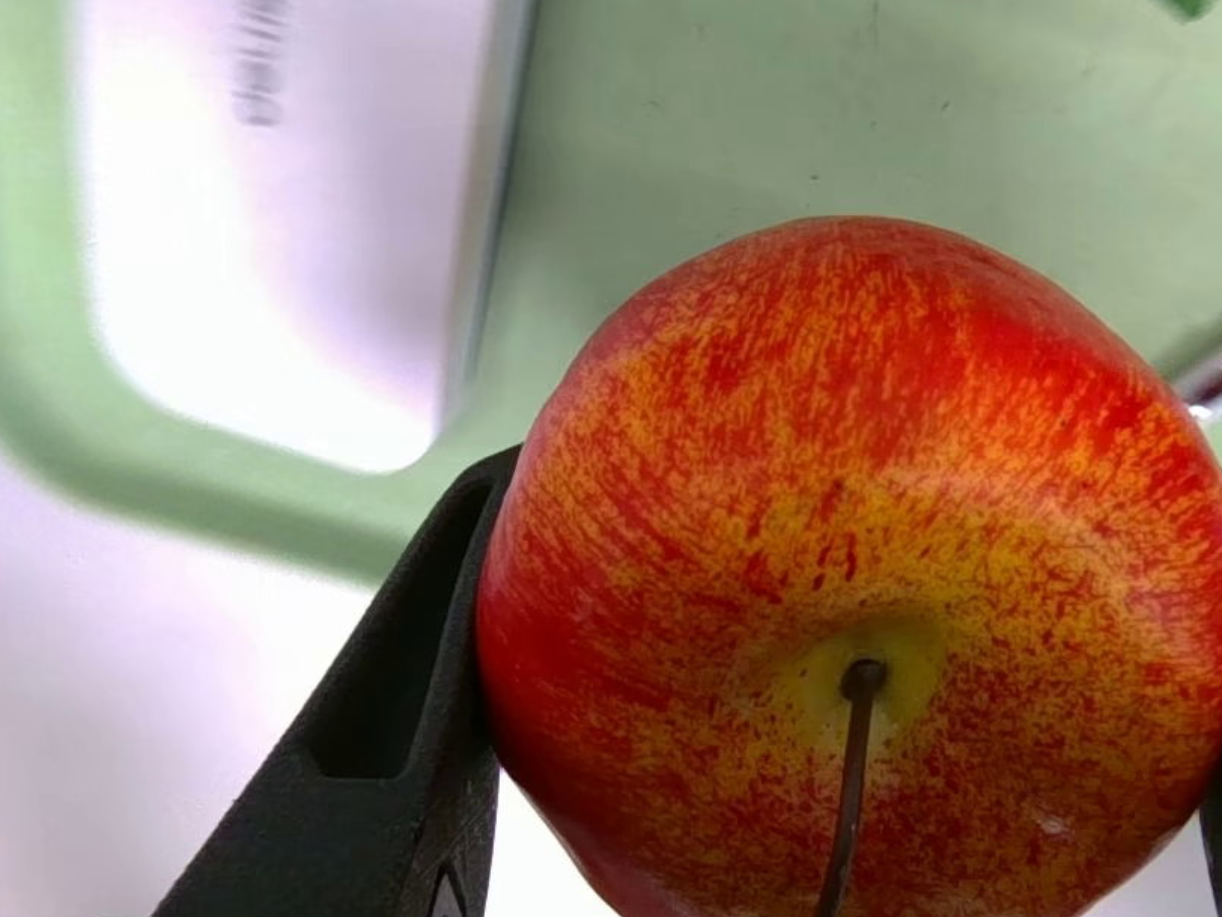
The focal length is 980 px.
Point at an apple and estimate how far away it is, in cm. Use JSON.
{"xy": [867, 586], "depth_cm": 7.7}
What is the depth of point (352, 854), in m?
0.070
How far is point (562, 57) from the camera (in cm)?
16.3
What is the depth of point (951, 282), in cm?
8.2
